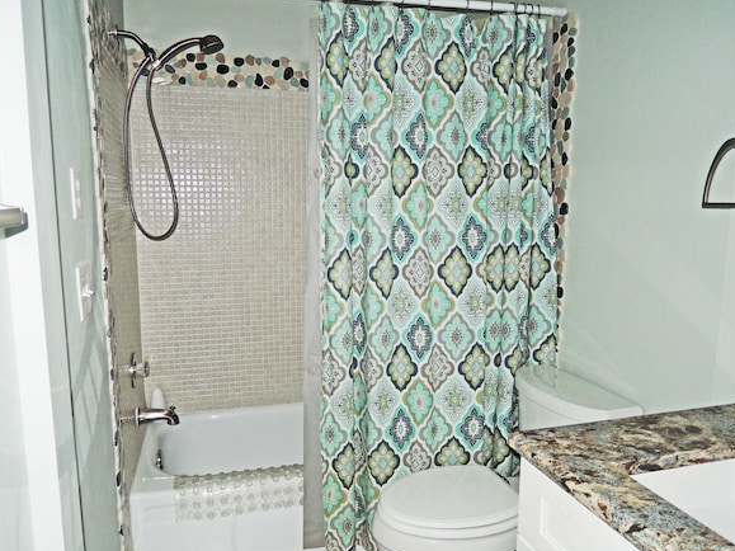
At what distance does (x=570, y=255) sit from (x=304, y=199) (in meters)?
1.30

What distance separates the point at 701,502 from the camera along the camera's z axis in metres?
1.13

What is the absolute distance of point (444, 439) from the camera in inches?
84.0

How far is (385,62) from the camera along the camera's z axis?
75.1 inches

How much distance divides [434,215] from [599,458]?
1098mm

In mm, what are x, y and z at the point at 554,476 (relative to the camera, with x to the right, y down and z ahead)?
(345, 372, 1069)

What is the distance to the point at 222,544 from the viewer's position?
2081mm

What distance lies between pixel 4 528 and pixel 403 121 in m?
1.57

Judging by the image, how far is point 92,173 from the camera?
1.50 meters

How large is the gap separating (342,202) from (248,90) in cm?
107

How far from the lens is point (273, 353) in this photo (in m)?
2.83

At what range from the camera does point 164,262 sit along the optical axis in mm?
2622

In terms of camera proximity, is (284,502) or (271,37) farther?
(271,37)

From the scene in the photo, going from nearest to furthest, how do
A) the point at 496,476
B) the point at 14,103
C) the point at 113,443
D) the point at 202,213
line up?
1. the point at 14,103
2. the point at 113,443
3. the point at 496,476
4. the point at 202,213

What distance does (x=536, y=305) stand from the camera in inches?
84.8

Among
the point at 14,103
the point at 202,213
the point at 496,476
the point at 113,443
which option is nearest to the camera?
the point at 14,103

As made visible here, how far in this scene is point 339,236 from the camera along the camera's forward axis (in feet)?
6.29

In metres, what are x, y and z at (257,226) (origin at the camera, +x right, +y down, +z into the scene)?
(-0.53, -0.23, 2.73)

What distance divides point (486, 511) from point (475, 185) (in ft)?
3.50

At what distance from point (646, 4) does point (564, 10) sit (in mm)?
375

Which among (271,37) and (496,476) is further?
(271,37)

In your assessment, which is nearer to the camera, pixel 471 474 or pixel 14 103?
pixel 14 103

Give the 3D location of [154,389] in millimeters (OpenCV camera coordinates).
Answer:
(-998, 532, 2665)
